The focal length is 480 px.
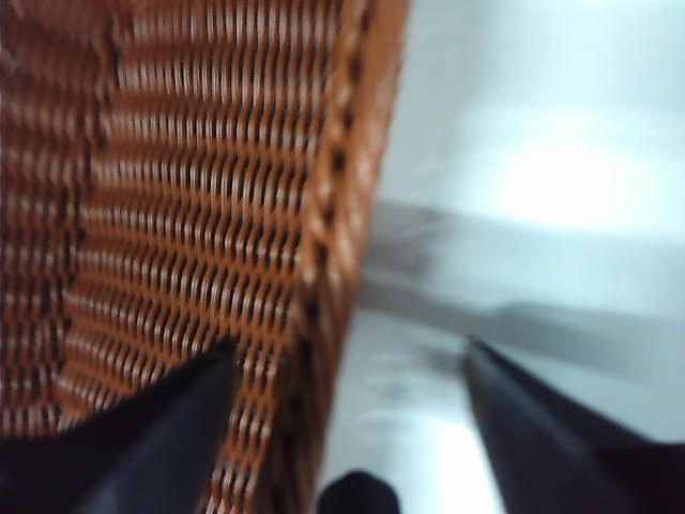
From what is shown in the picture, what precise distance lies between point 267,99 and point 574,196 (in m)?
0.12

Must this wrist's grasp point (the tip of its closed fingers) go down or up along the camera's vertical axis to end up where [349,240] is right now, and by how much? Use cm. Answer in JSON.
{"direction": "up", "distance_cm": 3.0}

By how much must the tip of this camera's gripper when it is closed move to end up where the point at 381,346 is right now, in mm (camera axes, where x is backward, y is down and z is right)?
(-44, 8, 11)

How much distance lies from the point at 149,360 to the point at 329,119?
14.4cm

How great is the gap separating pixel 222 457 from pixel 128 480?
0.12 meters

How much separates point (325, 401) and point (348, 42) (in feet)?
0.28

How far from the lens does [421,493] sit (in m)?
0.17

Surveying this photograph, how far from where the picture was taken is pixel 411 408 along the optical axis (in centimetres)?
17.2

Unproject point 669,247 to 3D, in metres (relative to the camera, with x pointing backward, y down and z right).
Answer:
(-0.140, -0.002, 0.092)

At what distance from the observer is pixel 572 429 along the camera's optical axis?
8.5 cm

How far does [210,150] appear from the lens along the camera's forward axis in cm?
19.9

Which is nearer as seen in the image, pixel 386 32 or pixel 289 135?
pixel 386 32

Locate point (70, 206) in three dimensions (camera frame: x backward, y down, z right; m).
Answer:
(-0.223, -0.023, -0.129)

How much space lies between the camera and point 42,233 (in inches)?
8.58

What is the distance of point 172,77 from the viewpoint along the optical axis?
8.13 inches

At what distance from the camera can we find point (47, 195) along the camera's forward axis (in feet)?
0.71

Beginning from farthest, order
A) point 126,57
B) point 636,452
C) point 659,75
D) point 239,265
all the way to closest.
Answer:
point 126,57, point 239,265, point 659,75, point 636,452

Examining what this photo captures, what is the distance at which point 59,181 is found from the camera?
21.7 centimetres

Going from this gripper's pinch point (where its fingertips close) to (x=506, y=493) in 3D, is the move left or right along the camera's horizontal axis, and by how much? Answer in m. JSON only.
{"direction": "right", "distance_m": 0.034}

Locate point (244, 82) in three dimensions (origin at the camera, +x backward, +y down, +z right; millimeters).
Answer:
(-192, -68, -42)

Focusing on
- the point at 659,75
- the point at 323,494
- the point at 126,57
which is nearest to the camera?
the point at 659,75

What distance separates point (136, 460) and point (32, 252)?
0.18 meters

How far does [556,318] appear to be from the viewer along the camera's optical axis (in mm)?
152

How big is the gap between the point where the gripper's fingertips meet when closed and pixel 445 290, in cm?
5.0

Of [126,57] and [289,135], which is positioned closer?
[289,135]

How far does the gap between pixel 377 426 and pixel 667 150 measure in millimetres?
130
